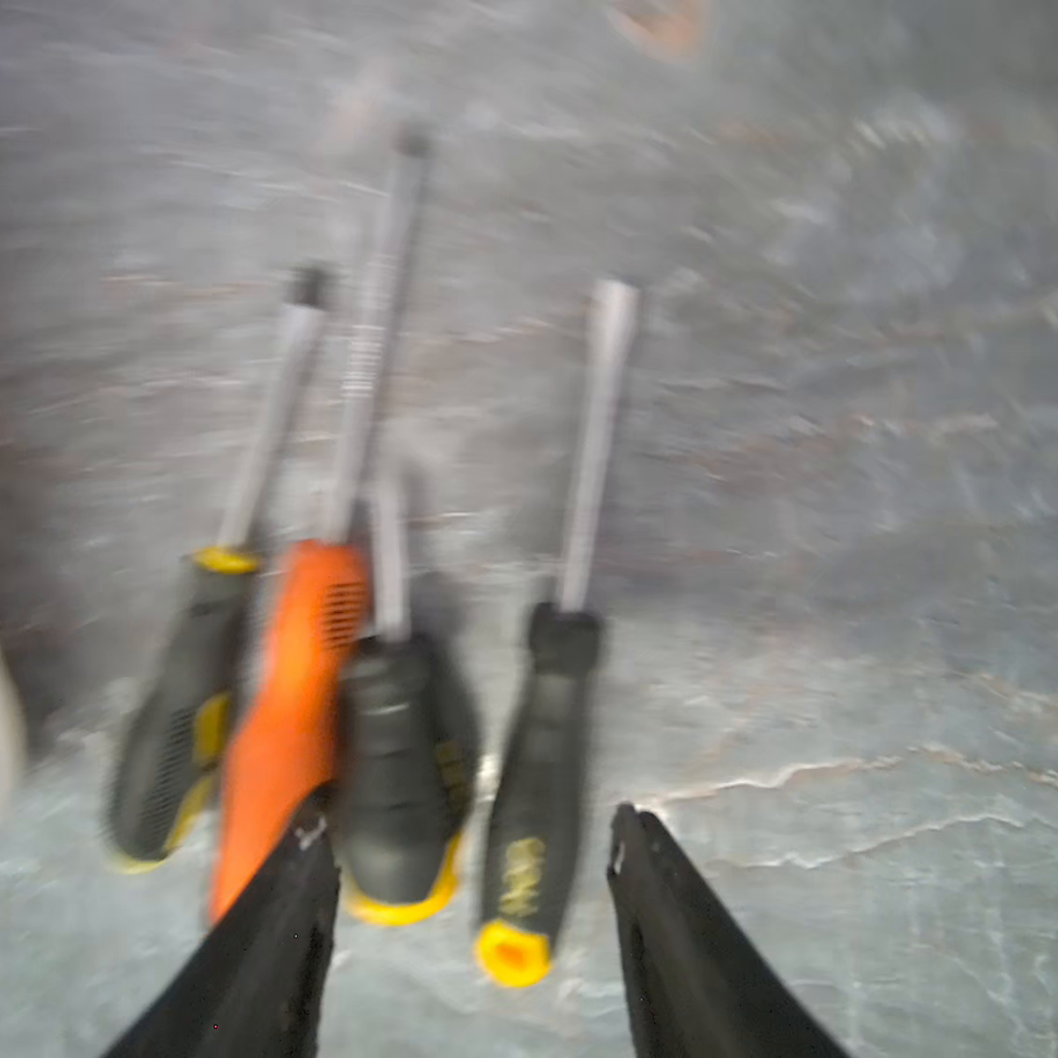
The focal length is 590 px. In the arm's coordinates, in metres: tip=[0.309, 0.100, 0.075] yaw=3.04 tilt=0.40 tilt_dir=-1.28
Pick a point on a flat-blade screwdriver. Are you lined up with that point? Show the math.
Flat-blade screwdriver: pixel (409, 758)
Spot straight below the gripper: (504, 716)
Error right in the picture ≈ -0.021 m
Error up in the picture ≈ -0.007 m
Picture right, in the arm's axes = (cos(yaw), sin(yaw)) = (cos(3.04), sin(3.04)) = (-0.995, 0.101)
Picture up, in the arm's axes = (-sin(yaw), cos(yaw)) = (-0.101, -0.995)
Move = error right · picture right + error up · picture up = -0.021 · (-0.995, 0.101) + (-0.007) · (-0.101, -0.995) = (0.022, 0.005) m
New position = tip + move = (0.309, 0.100) + (0.022, 0.005) = (0.331, 0.105) m
Distance to move = √(0.022² + 0.005²) = 0.023 m
Lined up (within 0.02 m)? 0.023 ≥ 0.02, so no
